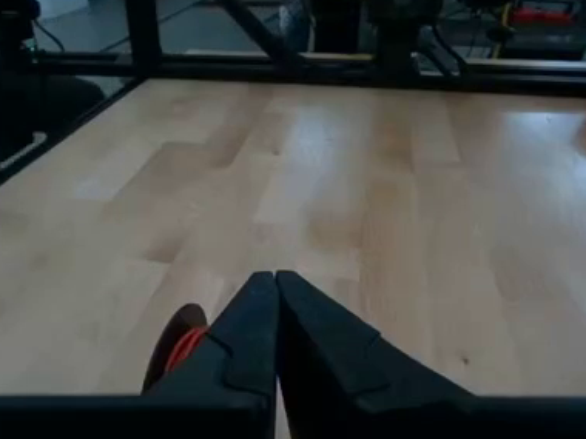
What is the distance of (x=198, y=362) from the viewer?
65mm

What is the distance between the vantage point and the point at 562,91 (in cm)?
68.4

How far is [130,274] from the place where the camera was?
33.9cm

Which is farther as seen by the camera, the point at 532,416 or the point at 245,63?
the point at 245,63

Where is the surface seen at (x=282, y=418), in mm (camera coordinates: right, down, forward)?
(-6, 98, 250)

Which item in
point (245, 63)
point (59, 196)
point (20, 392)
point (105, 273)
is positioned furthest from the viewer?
point (245, 63)

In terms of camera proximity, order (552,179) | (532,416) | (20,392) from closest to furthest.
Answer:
(532,416)
(20,392)
(552,179)

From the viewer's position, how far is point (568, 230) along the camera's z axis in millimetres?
406

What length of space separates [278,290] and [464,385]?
21.5 cm

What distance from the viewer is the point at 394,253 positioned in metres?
0.374

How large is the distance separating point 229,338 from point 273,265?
0.283m

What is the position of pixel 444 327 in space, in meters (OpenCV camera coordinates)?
(0.088, 0.064, 0.311)

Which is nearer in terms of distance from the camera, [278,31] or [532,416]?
[532,416]

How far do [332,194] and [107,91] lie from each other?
1.375ft

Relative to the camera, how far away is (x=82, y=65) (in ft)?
2.507

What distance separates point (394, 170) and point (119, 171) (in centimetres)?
26.3

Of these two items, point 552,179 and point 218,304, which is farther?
point 552,179

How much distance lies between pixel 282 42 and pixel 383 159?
0.983 feet

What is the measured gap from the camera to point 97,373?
26.5 centimetres

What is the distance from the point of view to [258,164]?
1.619 ft

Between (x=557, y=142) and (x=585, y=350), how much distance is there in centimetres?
31.2

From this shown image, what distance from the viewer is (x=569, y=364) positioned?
0.954 feet

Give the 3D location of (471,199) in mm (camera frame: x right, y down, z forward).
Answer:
(148, -17, 444)
